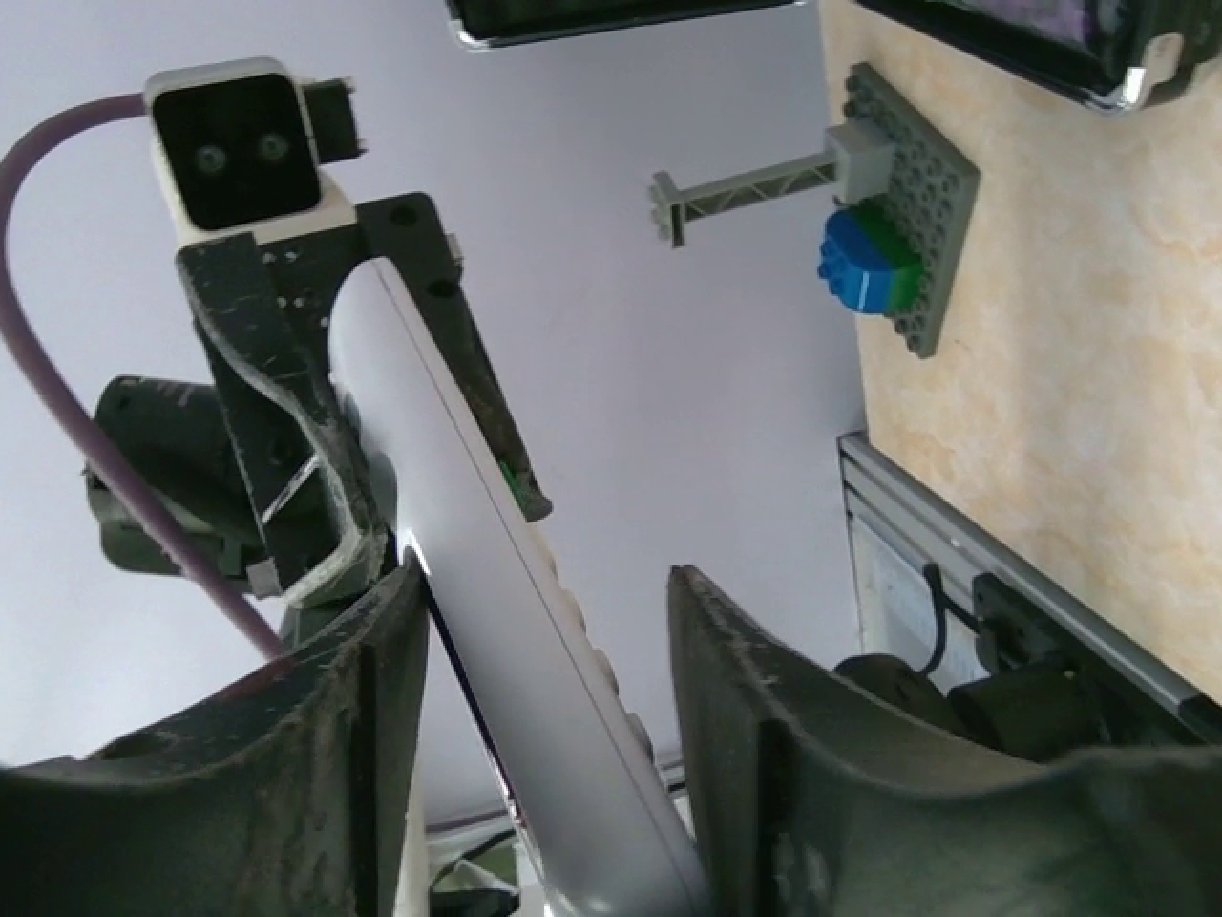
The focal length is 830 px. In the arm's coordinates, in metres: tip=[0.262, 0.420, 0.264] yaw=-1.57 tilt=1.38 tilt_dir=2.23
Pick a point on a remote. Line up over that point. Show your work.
Remote: pixel (499, 575)
Spot straight below the gripper: right of the picture
Error right in the picture: about -0.004 m
Error up in the picture: about 0.026 m
Picture right, in the arm's axes = (cos(yaw), sin(yaw)) = (cos(-1.57), sin(-1.57)) = (0.001, -1.000)
Picture up, in the arm's axes = (-sin(yaw), cos(yaw)) = (1.000, 0.001)
Move = error right * picture right + error up * picture up = -0.004 * (0.001, -1.000) + 0.026 * (1.000, 0.001) = (0.026, 0.004) m
New position = tip + move = (0.262, 0.420) + (0.026, 0.004) = (0.288, 0.424) m
Length of the move = sqrt(0.026^2 + 0.004^2) = 0.026 m
Lined up before the move (within 0.02 m)? 0.026 >= 0.02, so no
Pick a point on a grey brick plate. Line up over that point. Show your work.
Grey brick plate: pixel (905, 213)
Spot straight below the gripper: right of the picture
Error right in the picture: about -0.128 m
Error up in the picture: about -0.305 m
Picture right, in the arm's axes = (cos(yaw), sin(yaw)) = (cos(-1.57), sin(-1.57)) = (0.001, -1.000)
Picture up, in the arm's axes = (-sin(yaw), cos(yaw)) = (1.000, 0.001)
Move = error right * picture right + error up * picture up = -0.128 * (0.001, -1.000) + (-0.305) * (1.000, 0.001) = (-0.305, 0.128) m
New position = tip + move = (0.262, 0.420) + (-0.305, 0.128) = (-0.043, 0.548) m
Length of the move = sqrt((-0.305)^2 + 0.128^2) = 0.331 m
Lined up before the move (within 0.02 m)? 0.331 >= 0.02, so no
